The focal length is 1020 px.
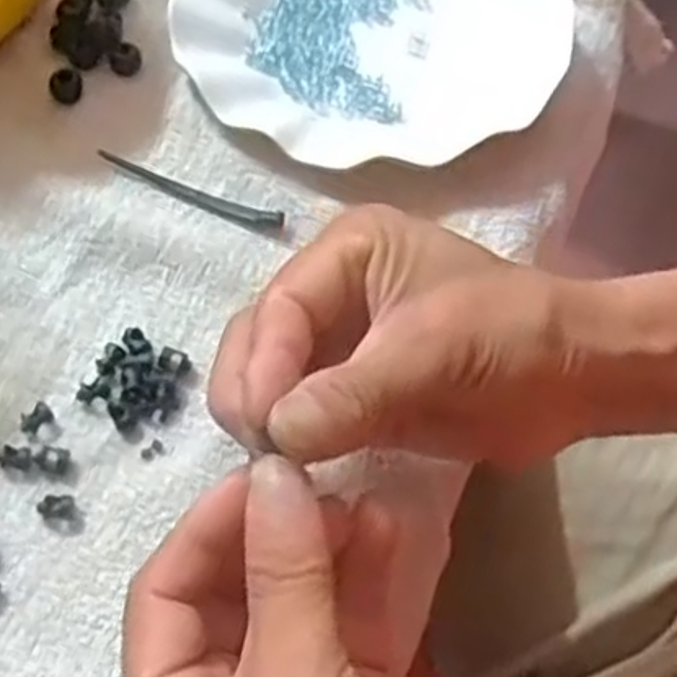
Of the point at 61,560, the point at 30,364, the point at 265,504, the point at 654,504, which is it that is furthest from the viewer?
the point at 654,504

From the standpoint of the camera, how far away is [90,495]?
366mm

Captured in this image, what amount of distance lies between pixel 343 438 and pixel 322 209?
0.166 m

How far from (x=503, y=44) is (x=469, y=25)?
24mm

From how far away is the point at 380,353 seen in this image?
295 millimetres

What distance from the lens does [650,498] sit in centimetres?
43.6

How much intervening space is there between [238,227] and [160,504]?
0.421 ft

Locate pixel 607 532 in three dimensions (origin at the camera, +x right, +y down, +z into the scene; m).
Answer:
(0.110, 0.080, 0.445)

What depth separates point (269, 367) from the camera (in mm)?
291

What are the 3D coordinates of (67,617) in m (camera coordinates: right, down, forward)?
(-0.091, 0.094, 0.344)

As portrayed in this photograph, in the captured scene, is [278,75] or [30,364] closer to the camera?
[30,364]

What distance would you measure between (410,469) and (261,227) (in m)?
0.123

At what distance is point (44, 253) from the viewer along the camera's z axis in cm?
41.8

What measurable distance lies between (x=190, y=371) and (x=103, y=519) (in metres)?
0.066

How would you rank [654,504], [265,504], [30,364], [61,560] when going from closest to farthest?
[265,504] < [61,560] < [30,364] < [654,504]

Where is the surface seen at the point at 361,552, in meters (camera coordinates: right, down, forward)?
(0.006, 0.061, 0.300)

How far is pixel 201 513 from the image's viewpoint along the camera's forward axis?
28.5cm

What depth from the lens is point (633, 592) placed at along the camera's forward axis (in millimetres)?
434

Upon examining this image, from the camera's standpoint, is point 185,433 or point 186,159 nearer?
point 185,433

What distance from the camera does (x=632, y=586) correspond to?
435mm

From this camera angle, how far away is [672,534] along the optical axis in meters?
0.430

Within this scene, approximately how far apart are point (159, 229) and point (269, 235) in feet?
0.155

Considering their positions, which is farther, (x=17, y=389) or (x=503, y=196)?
(x=503, y=196)
